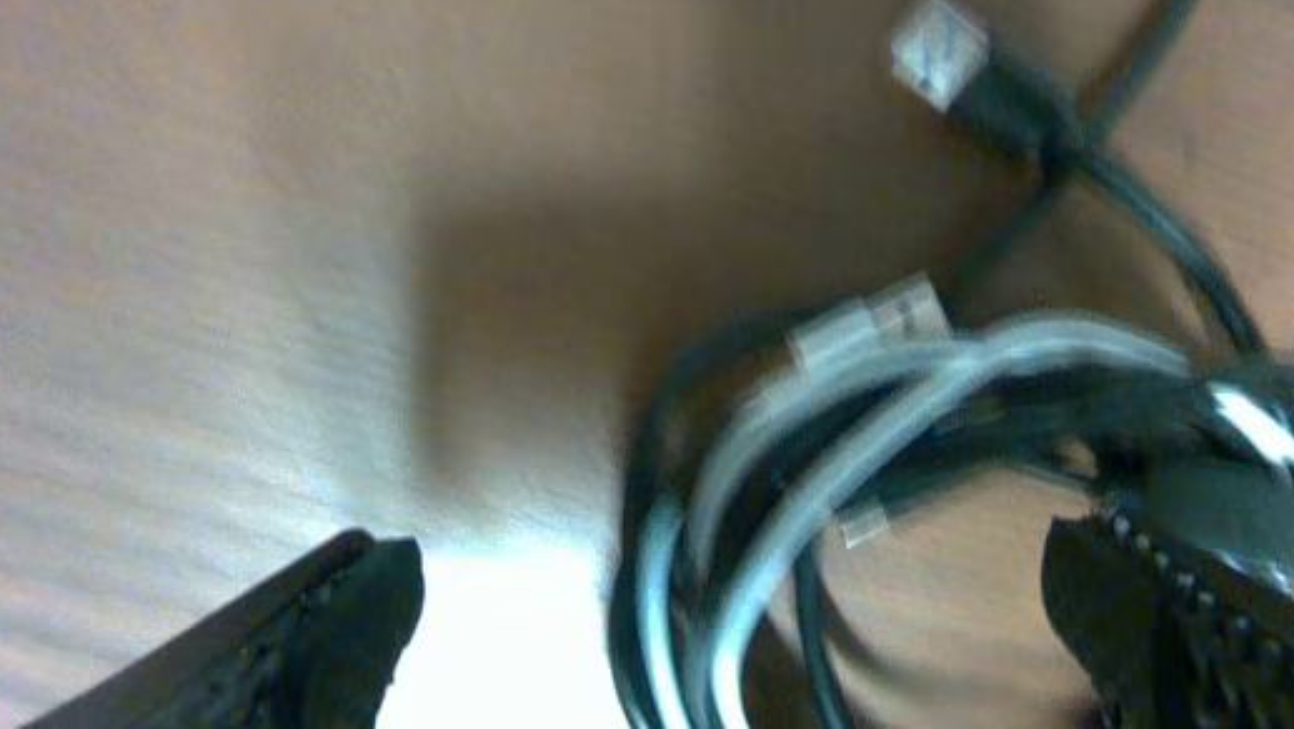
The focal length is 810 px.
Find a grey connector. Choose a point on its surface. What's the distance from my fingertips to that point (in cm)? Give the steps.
Where the fingertips would meet: pixel (731, 567), depth ≈ 9.5 cm
Grey connector: pixel (939, 38), depth ≈ 14.9 cm
Ahead = object depth - fingertip depth = 14.9 - 9.5 = 5.4 cm
Right of the fingertips ≈ 3.8 cm
Down from the fingertips ≈ -7.8 cm
Total distance = √(ahead² + right² + down²) = √(5.4² + 3.8² + (-7.8)²) = 10.2 cm
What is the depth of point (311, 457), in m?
0.131
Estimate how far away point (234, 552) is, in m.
0.130
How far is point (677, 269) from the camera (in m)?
0.141
